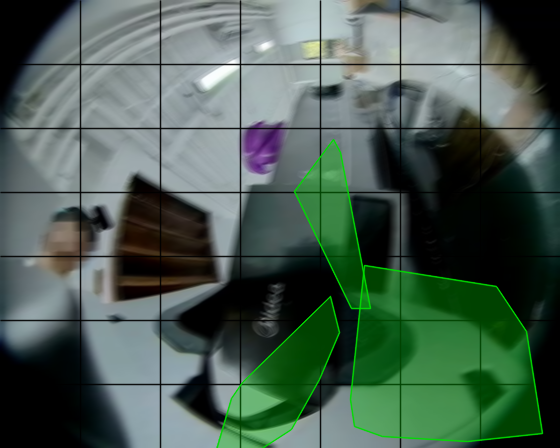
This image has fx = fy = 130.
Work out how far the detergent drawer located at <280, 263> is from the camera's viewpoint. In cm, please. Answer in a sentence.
Along the camera's viewing axis, the detergent drawer located at <280, 263> is 10cm out.
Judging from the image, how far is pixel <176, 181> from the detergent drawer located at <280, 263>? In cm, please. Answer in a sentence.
The vector from pixel <176, 181> to the detergent drawer located at <280, 263> has a length of 175cm.
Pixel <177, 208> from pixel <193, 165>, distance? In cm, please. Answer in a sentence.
The 3D distance between pixel <177, 208> and pixel <193, 165> comes to 68cm.
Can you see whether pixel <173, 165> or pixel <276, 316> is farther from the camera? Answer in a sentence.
Comparing pixel <173, 165> with pixel <276, 316>, the object at greater depth is pixel <173, 165>.
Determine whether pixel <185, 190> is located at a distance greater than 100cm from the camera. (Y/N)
Y
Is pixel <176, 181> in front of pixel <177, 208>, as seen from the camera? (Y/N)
Y
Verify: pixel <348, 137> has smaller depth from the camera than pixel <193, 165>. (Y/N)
Y
